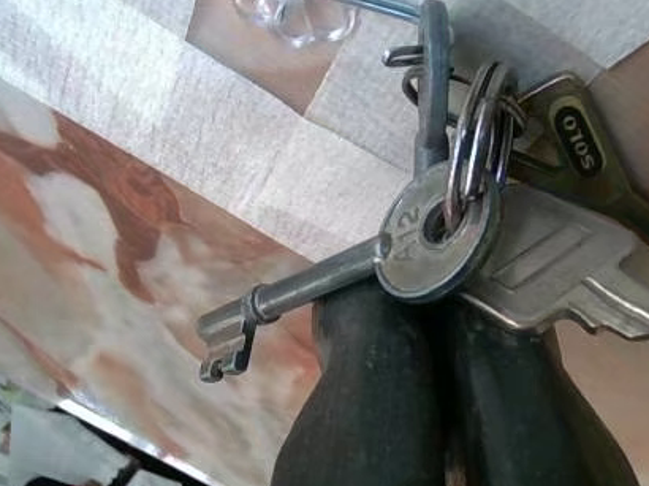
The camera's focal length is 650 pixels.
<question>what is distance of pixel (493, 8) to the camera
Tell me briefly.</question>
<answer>Looking through the camera, pixel (493, 8) is about 89 mm away.</answer>
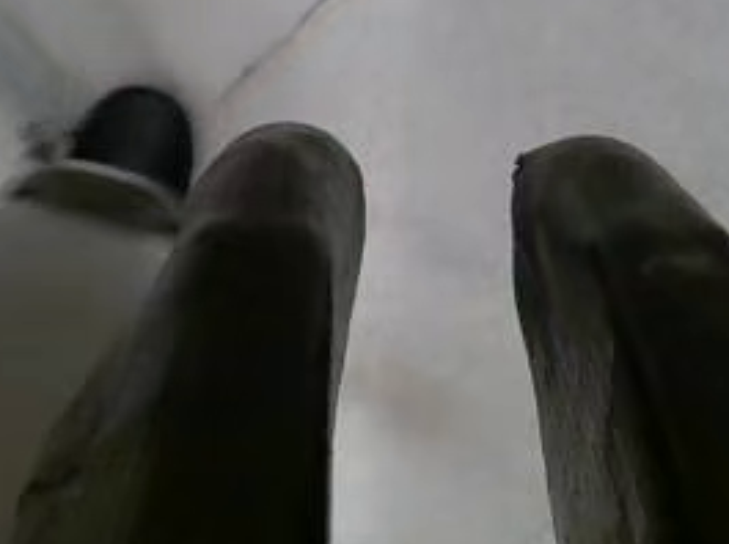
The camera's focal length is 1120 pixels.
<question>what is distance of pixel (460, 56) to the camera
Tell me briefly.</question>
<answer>Looking through the camera, pixel (460, 56) is about 637 mm away.</answer>
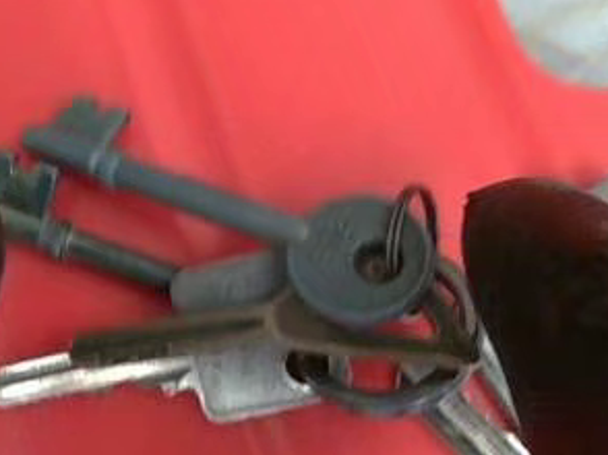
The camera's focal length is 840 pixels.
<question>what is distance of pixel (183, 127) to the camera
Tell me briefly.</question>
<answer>Looking through the camera, pixel (183, 127) is about 129 mm away.</answer>
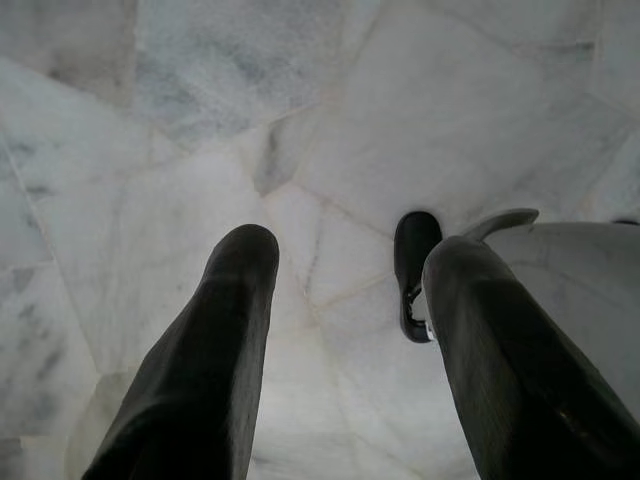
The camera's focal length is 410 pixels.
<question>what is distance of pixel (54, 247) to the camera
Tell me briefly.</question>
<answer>Looking through the camera, pixel (54, 247) is about 674 mm away.</answer>
